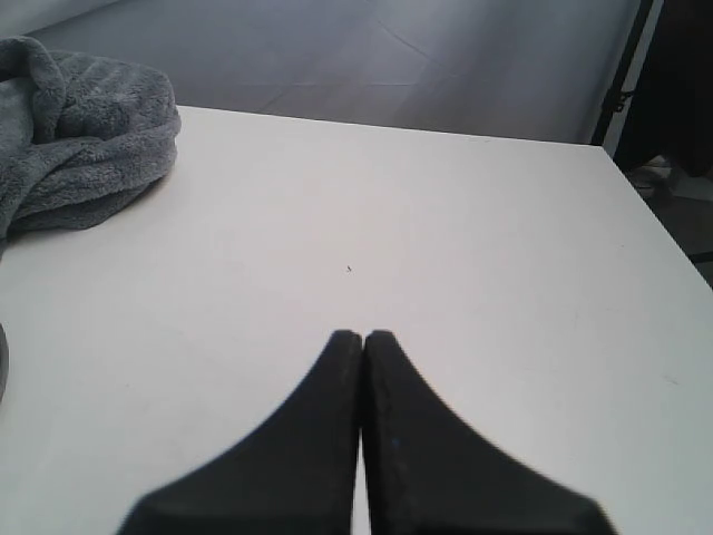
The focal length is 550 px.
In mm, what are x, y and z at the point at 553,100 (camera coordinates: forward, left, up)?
(1131, -403, 295)

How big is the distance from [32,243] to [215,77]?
0.762 m

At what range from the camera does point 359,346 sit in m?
0.108

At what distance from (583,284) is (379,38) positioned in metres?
0.755

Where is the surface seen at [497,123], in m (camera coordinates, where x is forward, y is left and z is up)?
(1.154, -0.296, 0.255)

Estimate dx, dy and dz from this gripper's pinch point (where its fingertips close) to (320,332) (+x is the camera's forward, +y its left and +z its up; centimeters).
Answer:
(25.5, 2.6, -2.6)

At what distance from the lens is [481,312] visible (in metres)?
0.410

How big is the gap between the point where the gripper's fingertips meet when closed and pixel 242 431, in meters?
0.208

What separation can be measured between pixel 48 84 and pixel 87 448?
27.4 cm

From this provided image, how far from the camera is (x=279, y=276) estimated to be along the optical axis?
0.419 meters

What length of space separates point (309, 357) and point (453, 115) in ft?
2.914

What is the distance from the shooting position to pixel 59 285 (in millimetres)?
386

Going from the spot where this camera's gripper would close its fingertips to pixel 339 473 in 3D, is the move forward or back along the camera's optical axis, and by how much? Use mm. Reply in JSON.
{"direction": "back", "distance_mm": 57}

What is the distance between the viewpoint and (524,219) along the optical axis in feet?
1.738

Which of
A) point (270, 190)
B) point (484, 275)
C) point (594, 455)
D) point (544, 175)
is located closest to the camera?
point (594, 455)

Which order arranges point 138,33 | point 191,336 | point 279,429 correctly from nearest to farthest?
1. point 279,429
2. point 191,336
3. point 138,33

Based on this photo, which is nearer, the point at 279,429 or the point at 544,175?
the point at 279,429

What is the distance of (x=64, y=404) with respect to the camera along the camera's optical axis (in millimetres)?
309

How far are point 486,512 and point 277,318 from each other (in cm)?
33.6

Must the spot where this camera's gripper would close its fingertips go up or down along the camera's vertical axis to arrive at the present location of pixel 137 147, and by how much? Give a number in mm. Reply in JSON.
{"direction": "up", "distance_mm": 113}

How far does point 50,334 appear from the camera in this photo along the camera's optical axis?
13.75 inches

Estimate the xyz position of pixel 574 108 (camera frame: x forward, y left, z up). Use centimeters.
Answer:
(114.1, -45.0, 28.1)

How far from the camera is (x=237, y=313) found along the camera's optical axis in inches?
15.03

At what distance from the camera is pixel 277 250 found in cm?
44.7

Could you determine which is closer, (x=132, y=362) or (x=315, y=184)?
(x=132, y=362)

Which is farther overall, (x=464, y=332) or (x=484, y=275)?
(x=484, y=275)

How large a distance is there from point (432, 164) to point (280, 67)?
1.967 feet
